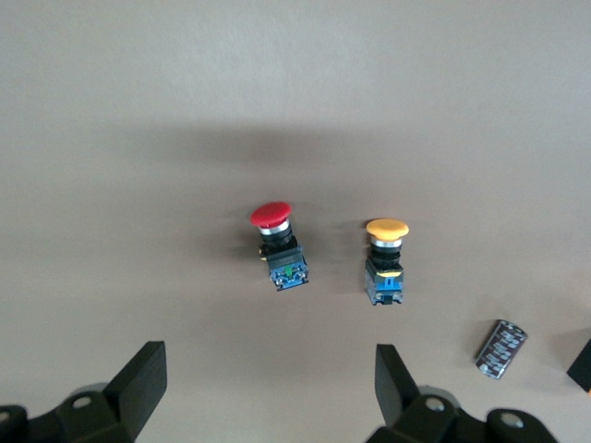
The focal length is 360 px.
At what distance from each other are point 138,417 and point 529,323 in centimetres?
44.2

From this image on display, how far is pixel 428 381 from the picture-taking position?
434mm

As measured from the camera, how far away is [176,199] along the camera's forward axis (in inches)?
13.15

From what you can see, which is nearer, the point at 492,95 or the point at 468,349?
the point at 492,95

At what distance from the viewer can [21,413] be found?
115 millimetres

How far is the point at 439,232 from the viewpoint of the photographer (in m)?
0.367

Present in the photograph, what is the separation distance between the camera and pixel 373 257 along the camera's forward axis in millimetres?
348

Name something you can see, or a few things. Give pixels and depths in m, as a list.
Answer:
- small black cylinder (500, 347): 0.396 m

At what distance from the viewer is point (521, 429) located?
9.2cm

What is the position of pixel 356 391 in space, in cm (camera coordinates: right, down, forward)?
(7.1, 20.4, 43.0)

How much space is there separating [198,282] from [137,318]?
7.8cm

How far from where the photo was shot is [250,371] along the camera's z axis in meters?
0.407

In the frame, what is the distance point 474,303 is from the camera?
400 mm

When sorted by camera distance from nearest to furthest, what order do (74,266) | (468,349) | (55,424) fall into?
1. (55,424)
2. (74,266)
3. (468,349)

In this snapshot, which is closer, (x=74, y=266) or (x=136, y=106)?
(x=136, y=106)

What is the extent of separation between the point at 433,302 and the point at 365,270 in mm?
90

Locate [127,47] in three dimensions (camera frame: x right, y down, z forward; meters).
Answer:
(-0.138, -0.143, 0.288)

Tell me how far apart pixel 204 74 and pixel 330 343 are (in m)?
0.304
